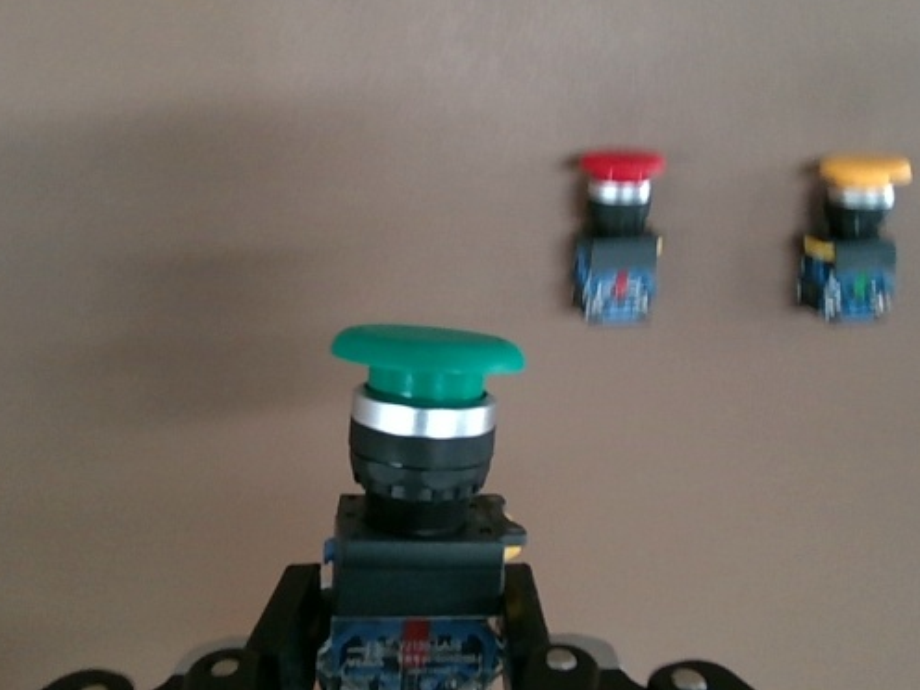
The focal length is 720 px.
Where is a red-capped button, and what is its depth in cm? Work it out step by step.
Pixel: (605, 164)
Edges: (581, 166), (664, 166)
Size in the image = 664 - 581 = 83 px
True size: about 3.6 cm
Distance = focal length * true size / size in the image = 720 * 3.6 / 83 = 31.2 cm
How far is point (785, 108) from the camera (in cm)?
34.0
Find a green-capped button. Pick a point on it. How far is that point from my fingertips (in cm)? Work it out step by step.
Where the fingertips would meet: at (408, 600), depth: about 16.4 cm
Green-capped button: at (420, 364), depth: about 13.2 cm
Ahead = object depth - fingertip depth = 13.2 - 16.4 = -3.2 cm
Right of the fingertips: about 0.4 cm
Down from the fingertips: about -5.5 cm
Total distance = sqrt(ahead^2 + right^2 + down^2) = sqrt((-3.2)^2 + 0.4^2 + (-5.5)^2) = 6.4 cm
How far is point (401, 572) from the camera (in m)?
0.137
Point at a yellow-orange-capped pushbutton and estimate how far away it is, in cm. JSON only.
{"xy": [861, 173], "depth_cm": 33.1}
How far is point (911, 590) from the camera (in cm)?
45.3
